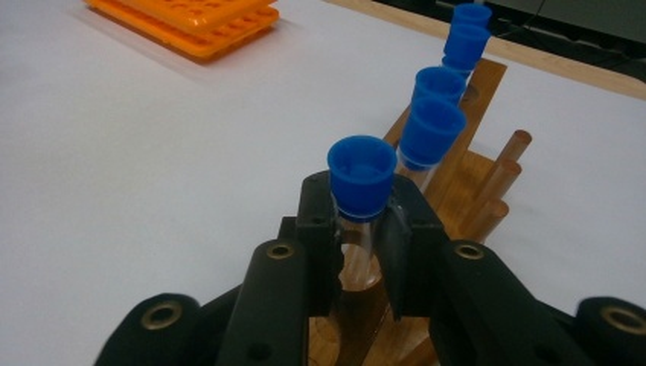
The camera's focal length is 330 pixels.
Depth reading at the point at (581, 25)? [centimeters] Digits only.
135.0
What's the range from the camera to the blue plastic cap near (361, 177)? [centimeters] Digits only.
8.3
Now find how far the blue plastic cap near (361, 177) is from the point at (290, 256). [centimeters] Digits only.
2.7
What is the distance between the camera and the point at (43, 227)? [centimeters] Digits only.
21.0
How far back from the lens is the point at (115, 69)? [centimeters] Digits only.
33.2
Compare the depth of the point at (153, 215) and the point at (290, 256); which is closer to the camera?
point at (290, 256)
From the camera, how far is the point at (192, 252)? [centimeters] Digits only.
20.2
